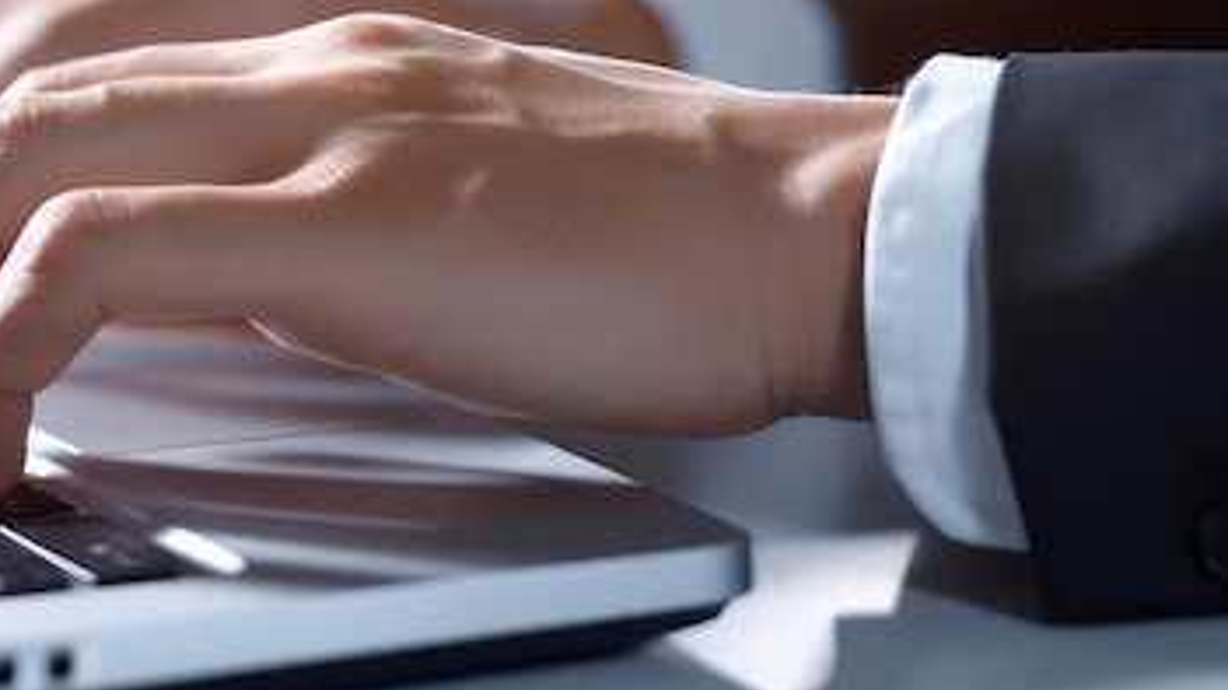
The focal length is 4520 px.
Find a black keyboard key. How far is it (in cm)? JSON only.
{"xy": [96, 551], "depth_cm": 72.4}
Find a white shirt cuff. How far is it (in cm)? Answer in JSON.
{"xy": [939, 306], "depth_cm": 78.6}
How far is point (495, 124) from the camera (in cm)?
80.3
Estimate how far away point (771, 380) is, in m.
0.796
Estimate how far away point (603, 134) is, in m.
0.809
